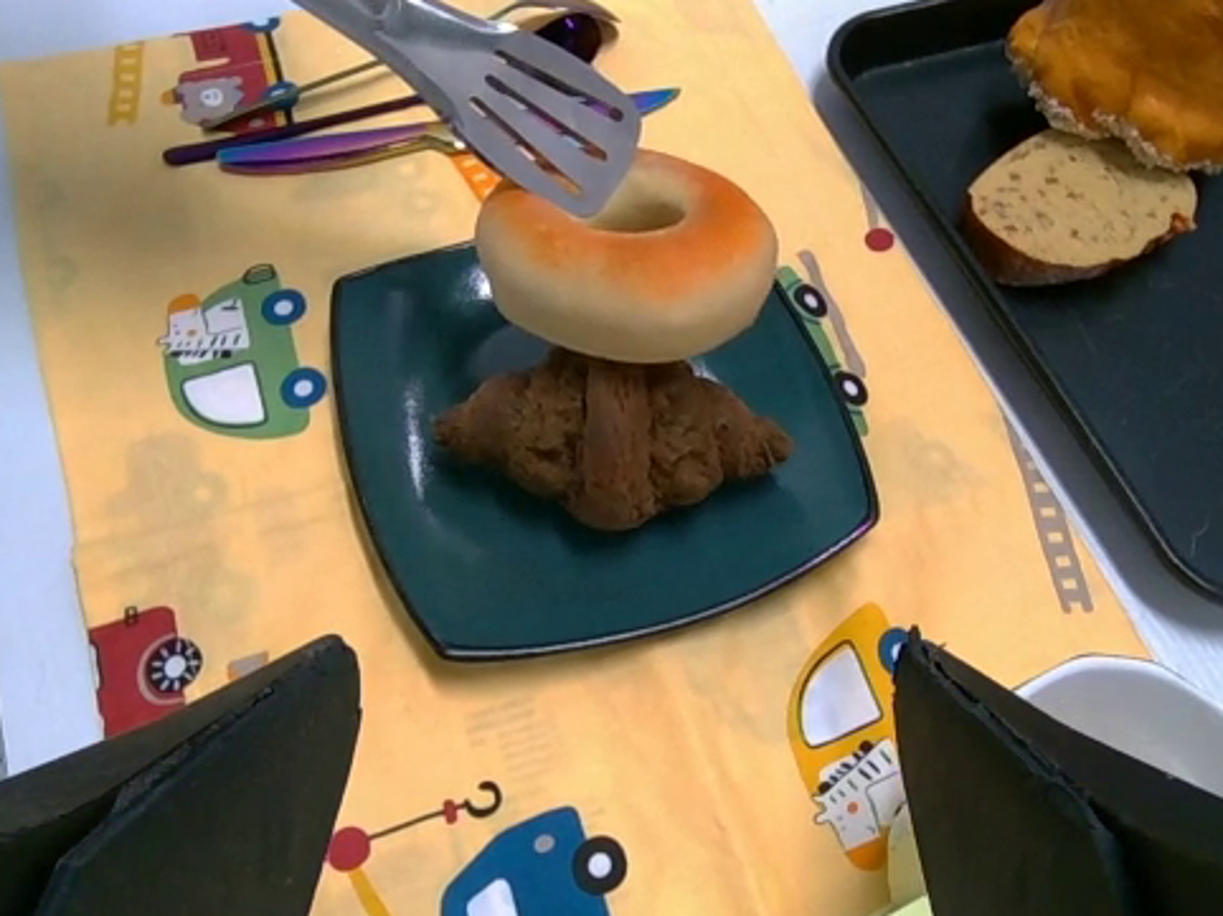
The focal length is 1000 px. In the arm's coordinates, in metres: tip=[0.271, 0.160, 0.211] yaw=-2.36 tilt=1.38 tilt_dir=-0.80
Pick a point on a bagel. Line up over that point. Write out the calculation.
Bagel: at (653, 282)
Where the gripper would land: (588, 885)
Error right in the image ≈ 0.009 m
Error up in the image ≈ 0.159 m
Image right, in the arm's axes = (cos(yaw), sin(yaw)) = (cos(-2.36), sin(-2.36)) = (-0.710, -0.704)
Image up, in the arm's axes = (-sin(yaw), cos(yaw)) = (0.704, -0.710)
Move = error right × image right + error up × image up = 0.009 × (-0.710, -0.704) + 0.159 × (0.704, -0.710) = (0.106, -0.119) m
New position = tip + move = (0.271, 0.160) + (0.106, -0.119) = (0.377, 0.041) m
Length of the move = √(0.106² + (-0.119)²) = 0.159 m
Lined up before the move (within 0.02 m)? 0.159 ≥ 0.02, so no
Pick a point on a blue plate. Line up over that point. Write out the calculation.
Blue plate: at (501, 577)
Where the gripper would land: (588, 885)
Error right in the image ≈ -0.036 m
Error up in the image ≈ 0.100 m
Image right, in the arm's axes = (cos(yaw), sin(yaw)) = (cos(-2.36), sin(-2.36)) = (-0.710, -0.704)
Image up, in the arm's axes = (-sin(yaw), cos(yaw)) = (0.704, -0.710)
Move = error right × image right + error up × image up = -0.036 × (-0.710, -0.704) + 0.100 × (0.704, -0.710) = (0.096, -0.046) m
New position = tip + move = (0.271, 0.160) + (0.096, -0.046) = (0.367, 0.114) m
Length of the move = √(0.096² + (-0.046)²) = 0.106 m
Lined up before the move (within 0.02 m)? 0.106 ≥ 0.02, so no
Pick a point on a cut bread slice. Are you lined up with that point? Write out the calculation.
Cut bread slice: at (1064, 209)
Where the gripper would land: (588, 885)
Error right in the image ≈ 0.196 m
Error up in the image ≈ 0.289 m
Image right, in the arm's axes = (cos(yaw), sin(yaw)) = (cos(-2.36), sin(-2.36)) = (-0.710, -0.704)
Image up, in the arm's axes = (-sin(yaw), cos(yaw)) = (0.704, -0.710)
Move = error right × image right + error up × image up = 0.196 × (-0.710, -0.704) + 0.289 × (0.704, -0.710) = (0.064, -0.343) m
New position = tip + move = (0.271, 0.160) + (0.064, -0.343) = (0.335, -0.183) m
Length of the move = √(0.064² + (-0.343)²) = 0.349 m
Lined up (within 0.02 m)? 0.349 ≥ 0.02, so no
